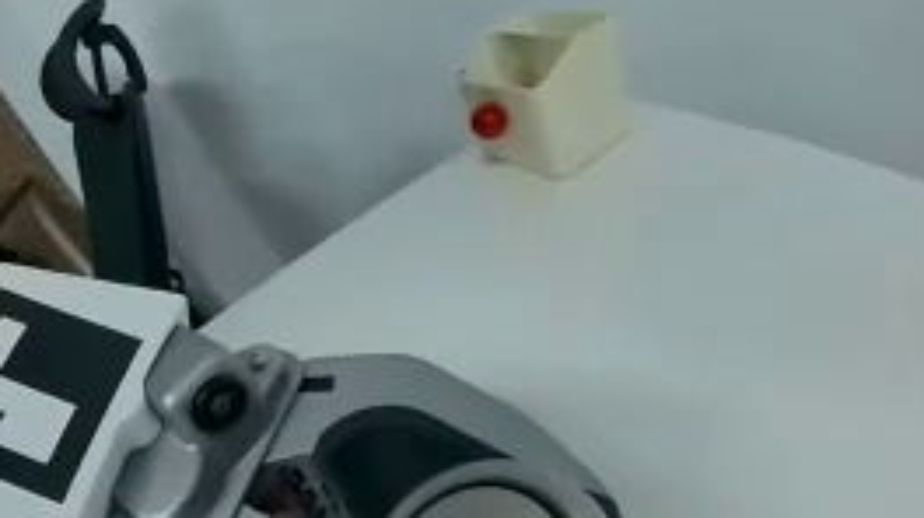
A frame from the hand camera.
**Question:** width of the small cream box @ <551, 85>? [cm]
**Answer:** Around 13.0 centimetres across.

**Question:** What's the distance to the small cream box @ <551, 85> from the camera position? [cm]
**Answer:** Around 37.6 centimetres.

